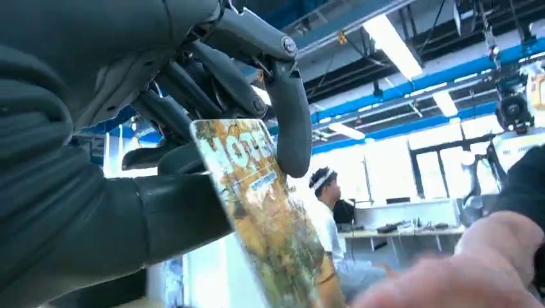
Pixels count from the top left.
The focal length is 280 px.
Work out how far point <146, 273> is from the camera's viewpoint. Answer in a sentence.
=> The distance from the camera to point <146, 273> comes out to 82.8 cm.
